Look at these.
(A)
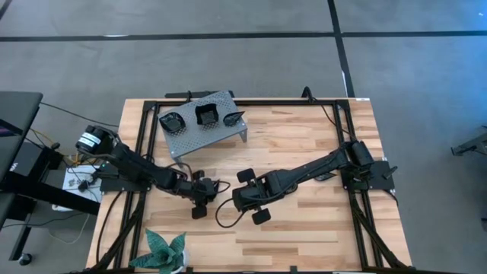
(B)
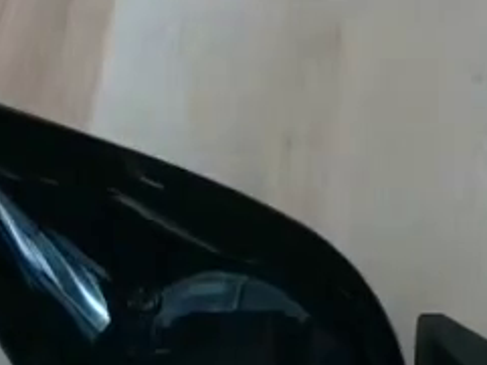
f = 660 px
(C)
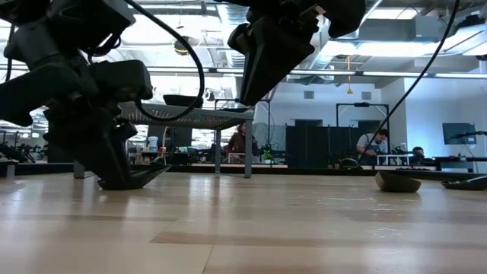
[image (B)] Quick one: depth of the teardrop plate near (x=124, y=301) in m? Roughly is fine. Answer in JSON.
{"value_m": 0.10}
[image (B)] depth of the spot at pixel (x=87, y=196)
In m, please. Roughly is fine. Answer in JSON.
{"value_m": 0.10}
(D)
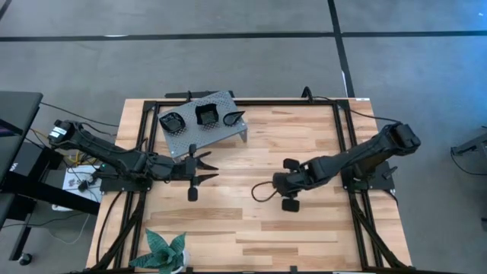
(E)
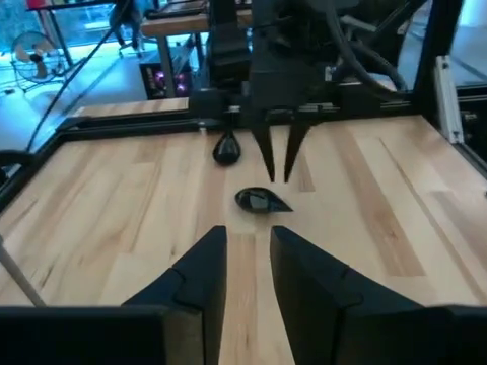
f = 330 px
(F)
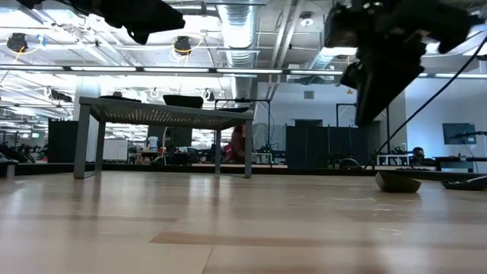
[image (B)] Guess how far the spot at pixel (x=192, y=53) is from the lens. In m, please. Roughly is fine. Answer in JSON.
{"value_m": 0.13}
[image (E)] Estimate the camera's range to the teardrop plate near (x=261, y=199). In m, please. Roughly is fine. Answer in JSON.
{"value_m": 0.45}
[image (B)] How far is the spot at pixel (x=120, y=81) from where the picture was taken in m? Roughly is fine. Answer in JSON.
{"value_m": 0.12}
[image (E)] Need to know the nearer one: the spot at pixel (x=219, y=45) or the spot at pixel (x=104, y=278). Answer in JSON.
{"value": "spot at pixel (x=104, y=278)"}
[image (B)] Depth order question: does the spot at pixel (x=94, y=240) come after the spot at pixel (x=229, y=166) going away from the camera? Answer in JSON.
{"value": false}
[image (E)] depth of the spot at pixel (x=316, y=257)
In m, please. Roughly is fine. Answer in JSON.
{"value_m": 0.08}
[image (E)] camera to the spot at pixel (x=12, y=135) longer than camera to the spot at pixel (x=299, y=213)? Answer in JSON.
{"value": true}
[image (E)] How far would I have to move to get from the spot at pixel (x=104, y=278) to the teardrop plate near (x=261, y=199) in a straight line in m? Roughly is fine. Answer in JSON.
{"value_m": 0.22}
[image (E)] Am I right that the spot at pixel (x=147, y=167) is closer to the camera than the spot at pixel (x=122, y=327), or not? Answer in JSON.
{"value": false}
